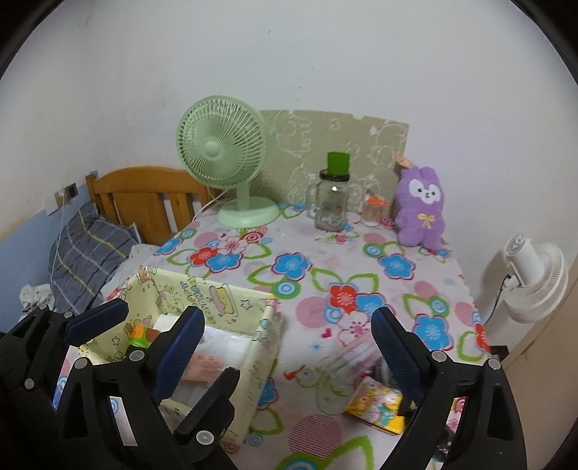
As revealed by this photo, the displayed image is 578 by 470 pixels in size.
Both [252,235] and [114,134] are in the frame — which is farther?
[114,134]

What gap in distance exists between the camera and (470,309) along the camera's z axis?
30.5 centimetres

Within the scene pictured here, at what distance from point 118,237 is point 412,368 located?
107.9 cm

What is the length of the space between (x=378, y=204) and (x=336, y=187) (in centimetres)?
11.8

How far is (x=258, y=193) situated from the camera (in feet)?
2.27

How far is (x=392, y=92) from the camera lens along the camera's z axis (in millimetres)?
418

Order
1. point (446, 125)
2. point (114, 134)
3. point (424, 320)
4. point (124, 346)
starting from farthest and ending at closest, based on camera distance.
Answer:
1. point (114, 134)
2. point (446, 125)
3. point (424, 320)
4. point (124, 346)

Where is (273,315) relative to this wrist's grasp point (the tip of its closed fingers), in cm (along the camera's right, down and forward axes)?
(-1.5, 3.1, 8.8)

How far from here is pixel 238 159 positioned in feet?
1.38

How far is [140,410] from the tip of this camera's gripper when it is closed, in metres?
0.10

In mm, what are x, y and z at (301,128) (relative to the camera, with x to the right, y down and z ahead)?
(40, -327, 545)

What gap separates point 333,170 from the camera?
0.46m

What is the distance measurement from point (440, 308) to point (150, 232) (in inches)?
42.77

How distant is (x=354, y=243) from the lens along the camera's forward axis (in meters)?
0.49

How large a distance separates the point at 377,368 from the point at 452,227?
56.9cm

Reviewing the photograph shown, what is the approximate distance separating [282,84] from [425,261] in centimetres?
57.4

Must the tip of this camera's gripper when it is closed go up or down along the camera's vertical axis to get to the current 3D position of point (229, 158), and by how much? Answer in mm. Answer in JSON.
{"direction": "up", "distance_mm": 217}

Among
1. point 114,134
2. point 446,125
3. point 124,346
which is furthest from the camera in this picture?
point 114,134

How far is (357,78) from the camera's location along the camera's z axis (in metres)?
0.43

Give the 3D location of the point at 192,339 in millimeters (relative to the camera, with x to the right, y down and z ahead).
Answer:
(-46, 45, 95)

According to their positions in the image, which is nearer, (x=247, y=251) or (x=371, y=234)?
(x=247, y=251)

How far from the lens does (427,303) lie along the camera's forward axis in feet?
1.09

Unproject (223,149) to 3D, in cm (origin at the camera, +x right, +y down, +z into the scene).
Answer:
(-12.7, -19.5, 40.1)

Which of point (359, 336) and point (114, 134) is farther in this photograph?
point (114, 134)

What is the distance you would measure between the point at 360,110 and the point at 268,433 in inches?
26.16

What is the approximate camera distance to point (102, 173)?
0.83 metres

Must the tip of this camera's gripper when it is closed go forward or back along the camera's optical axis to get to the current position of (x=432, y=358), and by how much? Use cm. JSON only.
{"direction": "back", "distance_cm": 6.5}
